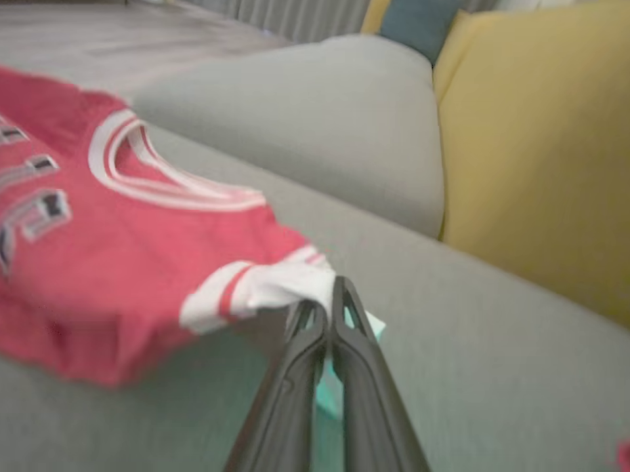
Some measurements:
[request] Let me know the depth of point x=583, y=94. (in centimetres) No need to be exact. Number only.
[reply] 34
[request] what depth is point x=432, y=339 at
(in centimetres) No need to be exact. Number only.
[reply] 21
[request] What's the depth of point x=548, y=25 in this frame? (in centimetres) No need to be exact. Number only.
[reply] 54
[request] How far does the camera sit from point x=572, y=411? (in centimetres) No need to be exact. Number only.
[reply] 20
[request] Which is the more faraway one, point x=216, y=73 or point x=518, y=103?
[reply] point x=216, y=73
